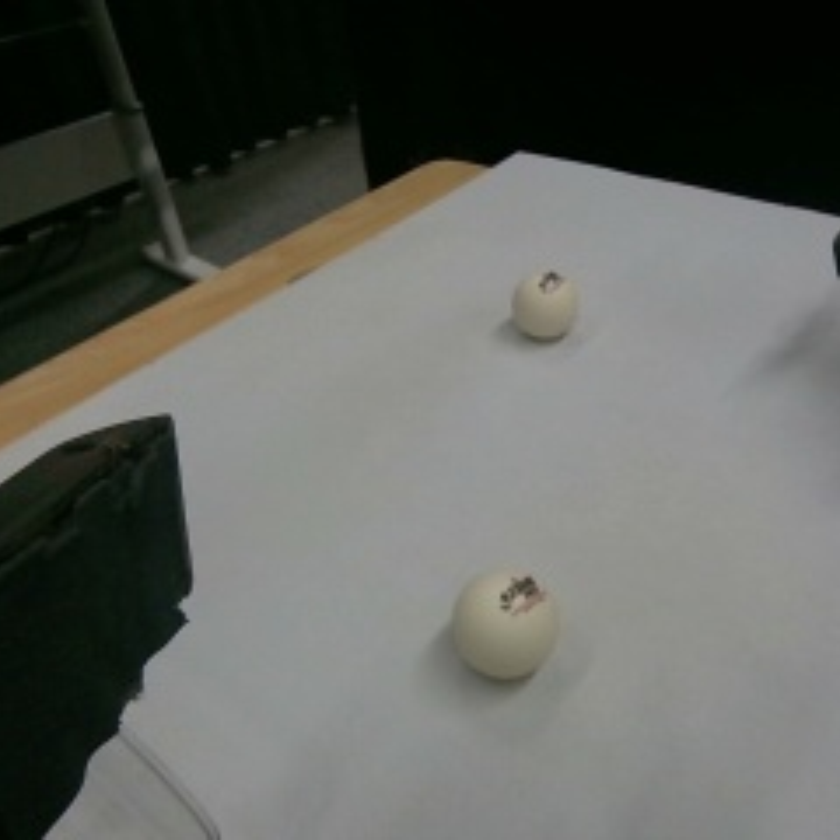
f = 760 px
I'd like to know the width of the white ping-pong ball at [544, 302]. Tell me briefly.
1.5 in or so.
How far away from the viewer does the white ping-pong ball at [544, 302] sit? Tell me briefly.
It's 17.4 in away.
